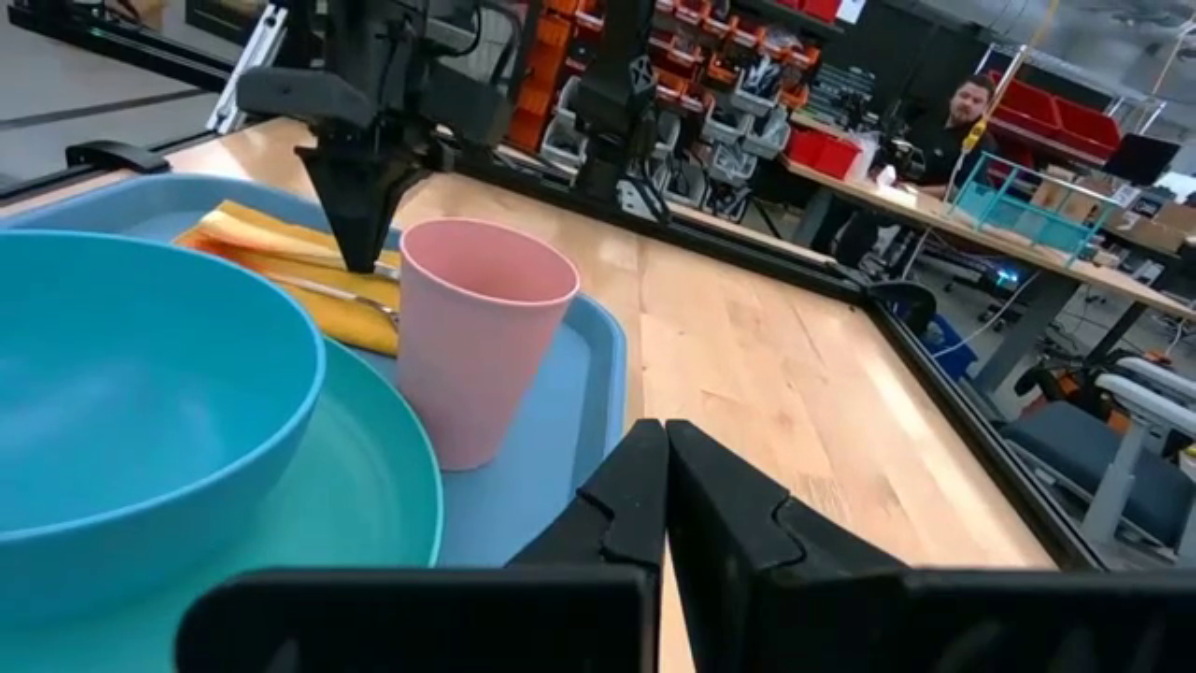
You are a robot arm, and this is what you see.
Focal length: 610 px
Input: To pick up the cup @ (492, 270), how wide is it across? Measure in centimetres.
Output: Best guess: 6.7 cm.
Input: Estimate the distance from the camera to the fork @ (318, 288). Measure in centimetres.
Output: Approximately 36.9 cm.
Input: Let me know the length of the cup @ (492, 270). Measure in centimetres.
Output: 9.7 cm.
